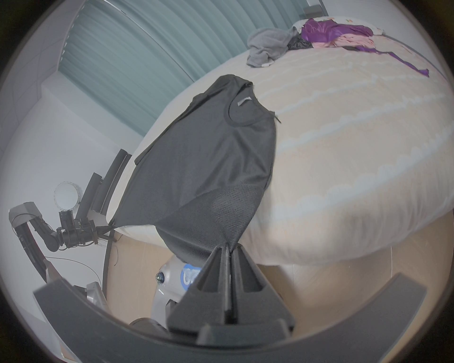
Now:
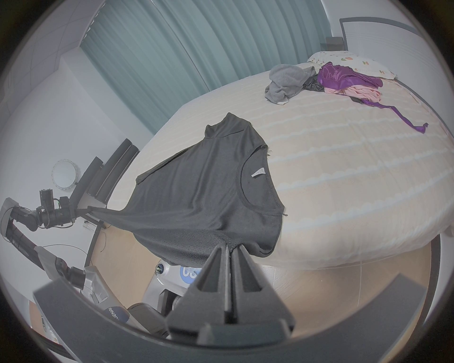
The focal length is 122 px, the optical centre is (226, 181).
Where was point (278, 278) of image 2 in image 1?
[298, 270]
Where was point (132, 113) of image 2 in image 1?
[122, 122]
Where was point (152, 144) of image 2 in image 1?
[141, 146]
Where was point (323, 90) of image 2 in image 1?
[311, 46]
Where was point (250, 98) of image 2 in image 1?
[233, 72]
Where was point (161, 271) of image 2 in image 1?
[162, 281]
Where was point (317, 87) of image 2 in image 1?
[304, 45]
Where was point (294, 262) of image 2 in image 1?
[325, 262]
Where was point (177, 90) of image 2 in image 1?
[162, 89]
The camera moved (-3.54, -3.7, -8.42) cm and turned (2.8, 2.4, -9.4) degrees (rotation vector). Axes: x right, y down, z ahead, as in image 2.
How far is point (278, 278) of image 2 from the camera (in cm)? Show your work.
In image 1: (298, 270)
Lens distortion: too large to triangulate
Depth ≈ 43.9 cm
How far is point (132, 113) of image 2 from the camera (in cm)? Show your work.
In image 1: (122, 122)
Lens distortion: too large to triangulate
Depth ≈ 188.6 cm
